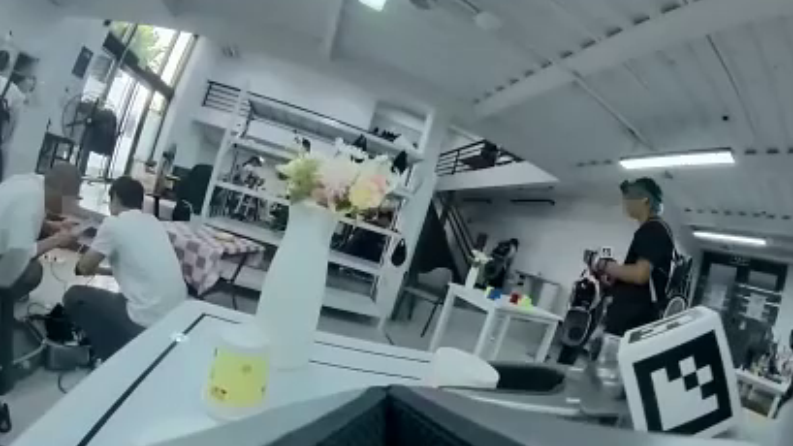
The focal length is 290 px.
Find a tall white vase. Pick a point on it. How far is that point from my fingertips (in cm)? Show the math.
Where the fingertips would meet: pixel (401, 379), depth ≈ 11.0 cm
Tall white vase: pixel (289, 305), depth ≈ 38.5 cm
Ahead = object depth − fingertip depth = 38.5 − 11.0 = 27.5 cm
Right of the fingertips ≈ -13.2 cm
Down from the fingertips ≈ 2.9 cm
Distance = √(ahead² + right² + down²) = √(27.5² + (-13.2)² + 2.9²) = 30.6 cm
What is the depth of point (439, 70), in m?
2.966
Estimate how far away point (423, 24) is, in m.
2.270
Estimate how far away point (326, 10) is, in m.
2.347
